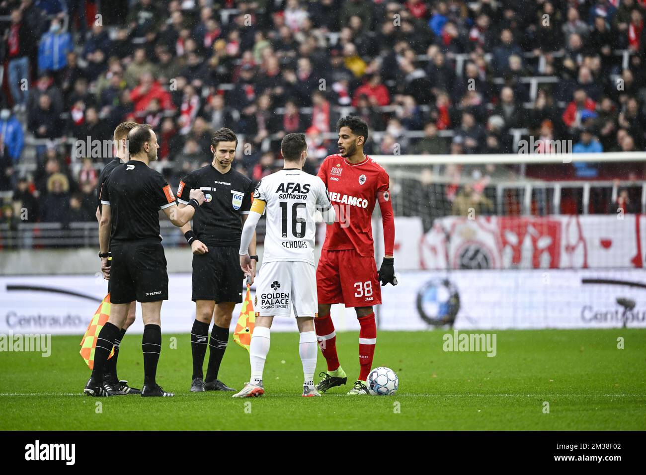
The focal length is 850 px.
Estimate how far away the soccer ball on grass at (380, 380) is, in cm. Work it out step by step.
Edges: (366, 380), (398, 380)
Real size ≈ 27.0 cm
Size in pixels = 398 - 366 = 32 px
Depth = focal length * real size / size in pixels = 850 * 27.0 / 32 = 717.2 cm
